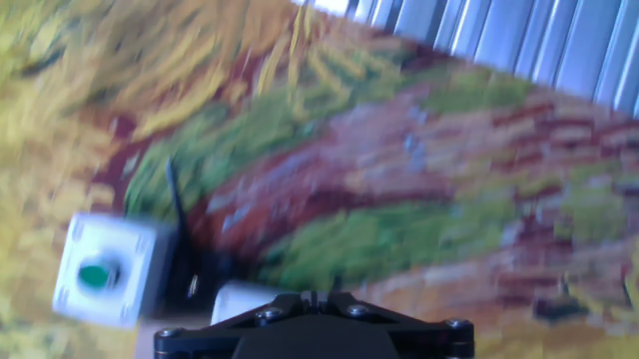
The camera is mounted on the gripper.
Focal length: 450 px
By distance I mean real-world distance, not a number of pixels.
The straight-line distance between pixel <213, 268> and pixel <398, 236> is 0.173 m.
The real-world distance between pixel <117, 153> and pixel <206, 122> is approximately 0.089 m.
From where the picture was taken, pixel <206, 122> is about 0.429 m away.
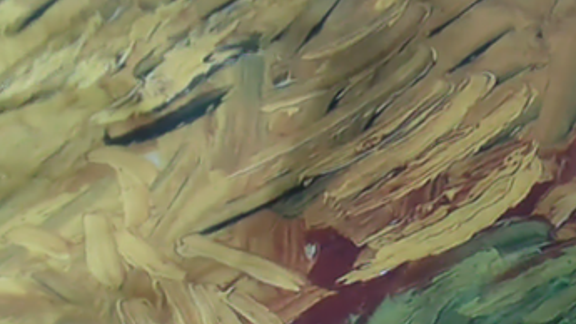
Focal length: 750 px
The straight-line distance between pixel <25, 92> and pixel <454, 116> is 0.196 m.
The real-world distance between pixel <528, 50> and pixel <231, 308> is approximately 0.179 m.
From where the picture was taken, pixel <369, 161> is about 0.342 m away.
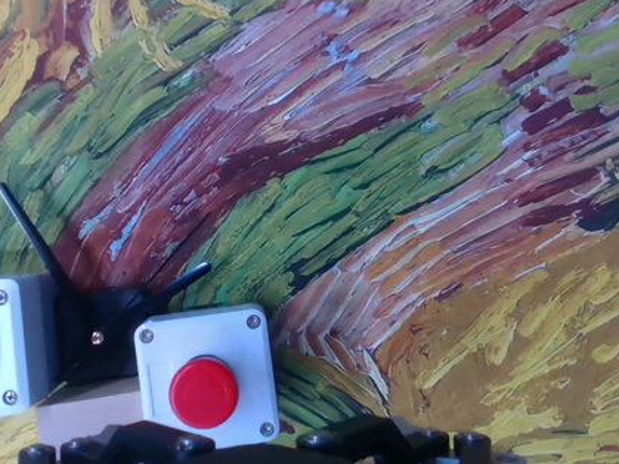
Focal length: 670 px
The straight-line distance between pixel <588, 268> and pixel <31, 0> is 0.392 m.
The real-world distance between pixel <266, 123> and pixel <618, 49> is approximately 0.229 m.
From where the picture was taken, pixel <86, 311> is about 0.403 m away.
